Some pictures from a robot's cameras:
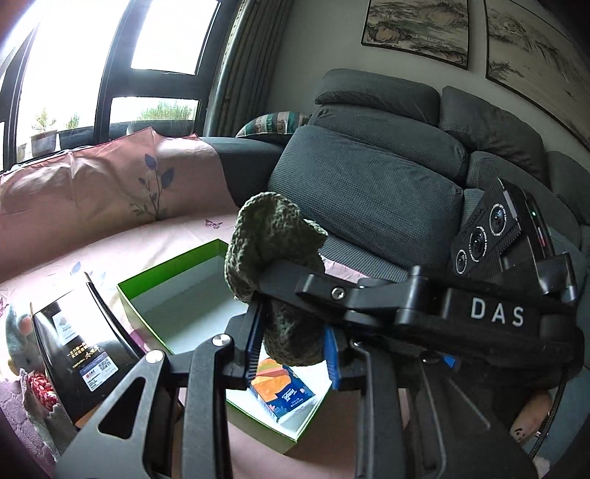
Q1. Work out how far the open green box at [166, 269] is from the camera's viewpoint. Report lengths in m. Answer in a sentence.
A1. It's about 0.285 meters away.

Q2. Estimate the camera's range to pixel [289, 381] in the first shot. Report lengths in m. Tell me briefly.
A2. Roughly 0.210 meters.

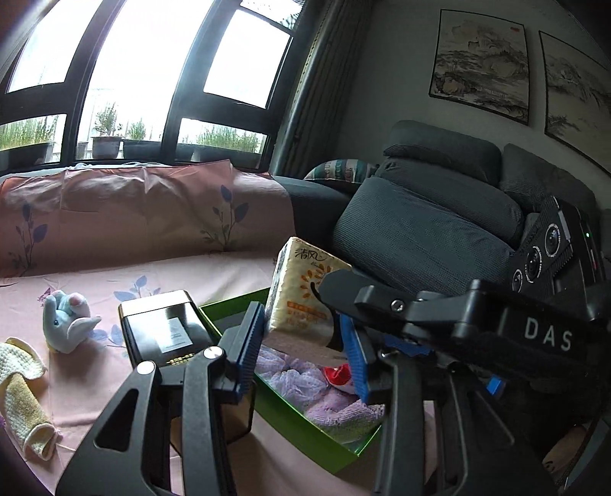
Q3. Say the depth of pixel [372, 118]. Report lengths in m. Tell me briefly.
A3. Around 1.196 meters.

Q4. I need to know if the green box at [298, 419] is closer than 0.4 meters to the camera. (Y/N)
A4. Y

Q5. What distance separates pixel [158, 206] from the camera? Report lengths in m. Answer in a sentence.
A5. It's 0.488 meters away.

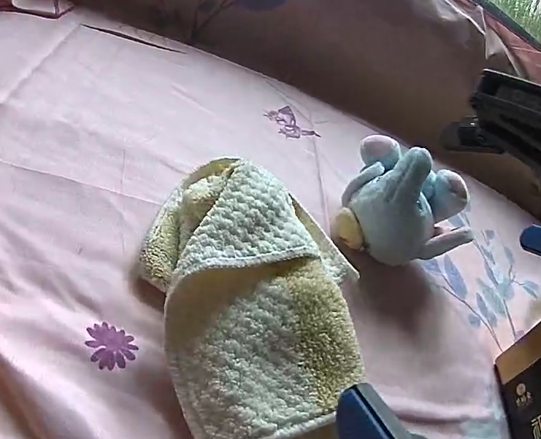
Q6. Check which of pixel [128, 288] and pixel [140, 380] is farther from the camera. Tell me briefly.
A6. Looks like pixel [128, 288].

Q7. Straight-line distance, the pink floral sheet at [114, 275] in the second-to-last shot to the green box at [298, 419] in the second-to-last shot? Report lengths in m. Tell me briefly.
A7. Roughly 0.447 meters in a straight line.

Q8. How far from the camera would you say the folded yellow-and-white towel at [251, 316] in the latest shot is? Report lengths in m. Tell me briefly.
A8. About 0.194 meters.

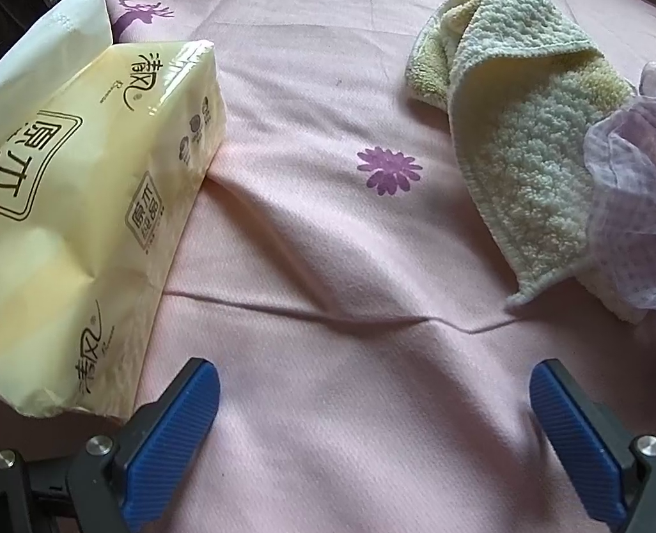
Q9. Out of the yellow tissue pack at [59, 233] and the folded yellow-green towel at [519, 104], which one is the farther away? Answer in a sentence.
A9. It would be the folded yellow-green towel.

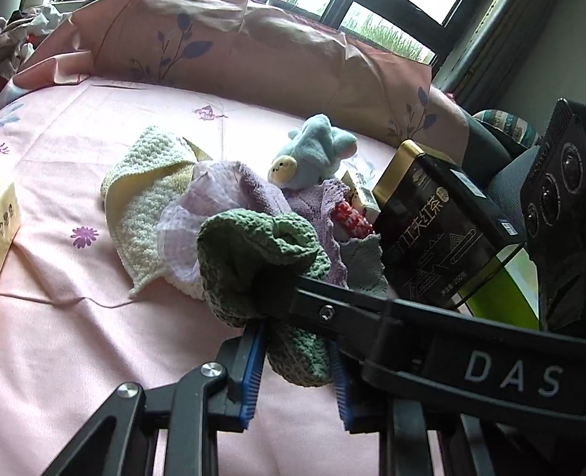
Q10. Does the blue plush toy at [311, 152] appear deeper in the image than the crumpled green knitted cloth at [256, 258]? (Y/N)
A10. Y

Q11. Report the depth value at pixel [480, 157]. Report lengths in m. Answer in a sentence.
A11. I'd estimate 0.752 meters.

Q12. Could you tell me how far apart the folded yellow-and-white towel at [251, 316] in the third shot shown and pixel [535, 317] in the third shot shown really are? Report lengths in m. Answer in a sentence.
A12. I get 0.347 meters.

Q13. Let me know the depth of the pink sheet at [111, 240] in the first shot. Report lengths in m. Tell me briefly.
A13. Roughly 0.384 meters from the viewpoint.

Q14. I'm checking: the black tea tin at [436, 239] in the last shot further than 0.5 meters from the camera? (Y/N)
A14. N

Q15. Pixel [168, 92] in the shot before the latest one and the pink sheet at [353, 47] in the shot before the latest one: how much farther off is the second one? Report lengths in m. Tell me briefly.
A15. About 0.077 meters.

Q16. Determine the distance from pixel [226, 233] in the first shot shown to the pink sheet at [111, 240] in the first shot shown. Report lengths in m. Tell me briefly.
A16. roughly 0.292 meters

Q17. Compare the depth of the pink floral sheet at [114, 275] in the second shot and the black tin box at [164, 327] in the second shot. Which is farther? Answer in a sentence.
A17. I'd go with the pink floral sheet.

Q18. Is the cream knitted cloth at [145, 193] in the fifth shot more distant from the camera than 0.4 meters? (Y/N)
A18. N

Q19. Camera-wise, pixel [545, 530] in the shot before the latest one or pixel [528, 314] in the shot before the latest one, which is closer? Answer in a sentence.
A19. Pixel [545, 530] in the shot before the latest one is closer to the camera.

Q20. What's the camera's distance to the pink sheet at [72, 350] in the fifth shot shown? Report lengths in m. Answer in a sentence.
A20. I'd estimate 0.121 meters.

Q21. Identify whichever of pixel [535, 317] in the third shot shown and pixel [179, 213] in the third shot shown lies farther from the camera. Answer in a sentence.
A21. I'd go with pixel [535, 317] in the third shot shown.

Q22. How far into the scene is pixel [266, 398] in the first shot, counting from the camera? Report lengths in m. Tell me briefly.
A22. Maybe 0.188 meters.

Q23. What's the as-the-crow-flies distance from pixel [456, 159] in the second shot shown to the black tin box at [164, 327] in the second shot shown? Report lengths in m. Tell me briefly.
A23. Around 1.036 meters, point to point.

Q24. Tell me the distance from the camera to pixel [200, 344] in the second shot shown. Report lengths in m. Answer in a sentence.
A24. Pixel [200, 344] in the second shot shown sits about 0.177 meters away.

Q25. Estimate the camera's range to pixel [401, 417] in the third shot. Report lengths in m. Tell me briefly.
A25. 0.235 meters from the camera.

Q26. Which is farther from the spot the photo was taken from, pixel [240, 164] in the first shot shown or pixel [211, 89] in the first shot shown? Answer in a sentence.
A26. Pixel [211, 89] in the first shot shown is the farther one.

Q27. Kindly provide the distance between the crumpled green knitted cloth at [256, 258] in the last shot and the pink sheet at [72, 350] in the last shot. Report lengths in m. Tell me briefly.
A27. Somewhere around 0.135 meters.

